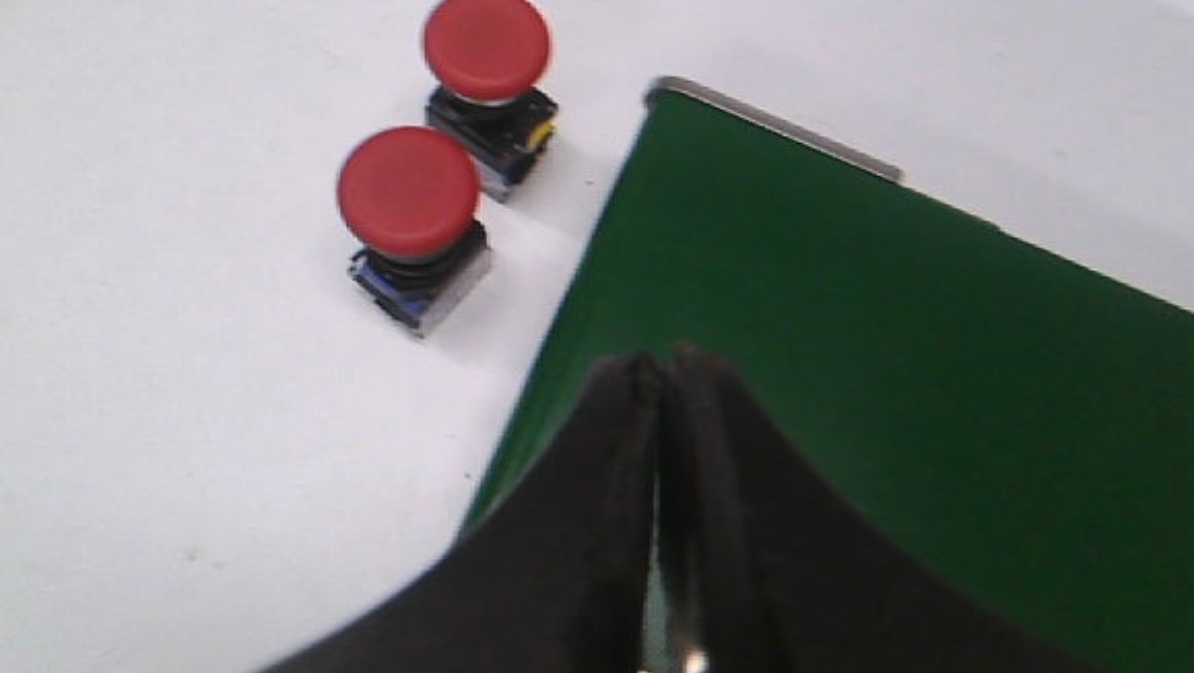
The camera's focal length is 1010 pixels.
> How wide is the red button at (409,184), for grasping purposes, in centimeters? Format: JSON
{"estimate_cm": 3.7}
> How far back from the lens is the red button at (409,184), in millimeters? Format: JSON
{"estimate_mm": 277}
